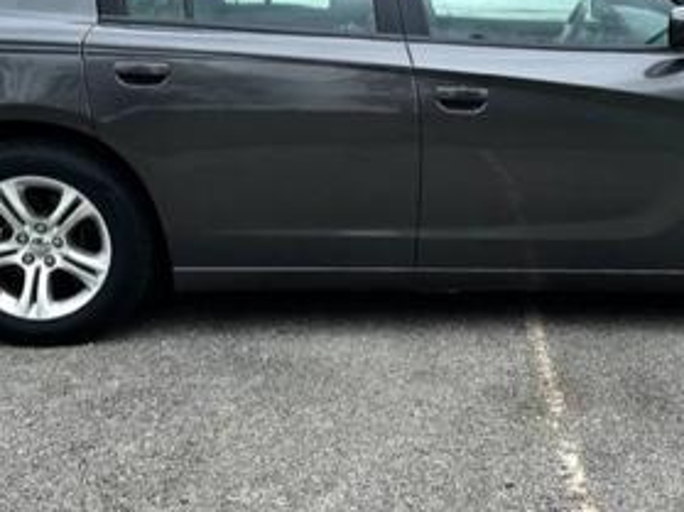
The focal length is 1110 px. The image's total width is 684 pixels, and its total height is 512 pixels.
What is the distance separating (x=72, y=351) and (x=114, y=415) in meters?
0.64

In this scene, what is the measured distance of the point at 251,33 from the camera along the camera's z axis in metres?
3.78

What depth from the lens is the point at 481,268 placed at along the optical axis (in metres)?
3.81

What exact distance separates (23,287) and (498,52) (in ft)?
5.98

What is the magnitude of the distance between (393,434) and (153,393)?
0.82 m

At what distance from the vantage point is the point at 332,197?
149 inches

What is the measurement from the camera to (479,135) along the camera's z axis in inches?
144

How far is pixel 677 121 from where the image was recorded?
358cm

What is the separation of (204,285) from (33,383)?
65cm

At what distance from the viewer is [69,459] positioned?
310 cm

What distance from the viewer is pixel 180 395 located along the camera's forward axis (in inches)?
138

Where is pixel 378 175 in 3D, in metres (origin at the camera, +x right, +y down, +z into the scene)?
(0.12, -0.27, 3.73)

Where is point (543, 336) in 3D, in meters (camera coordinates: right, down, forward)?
(0.71, 0.28, 3.89)

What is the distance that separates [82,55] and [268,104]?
639mm

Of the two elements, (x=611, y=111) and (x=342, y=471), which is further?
(x=611, y=111)

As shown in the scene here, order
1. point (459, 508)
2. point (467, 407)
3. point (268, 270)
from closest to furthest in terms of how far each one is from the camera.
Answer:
point (459, 508)
point (467, 407)
point (268, 270)

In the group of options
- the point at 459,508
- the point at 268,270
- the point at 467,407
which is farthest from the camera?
the point at 268,270

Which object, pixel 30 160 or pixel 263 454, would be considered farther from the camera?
pixel 30 160

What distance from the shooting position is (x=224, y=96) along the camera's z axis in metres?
3.74

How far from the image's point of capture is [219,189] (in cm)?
383

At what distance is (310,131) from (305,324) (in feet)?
2.52

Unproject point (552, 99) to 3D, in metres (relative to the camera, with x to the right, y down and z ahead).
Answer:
(0.69, -0.52, 3.60)
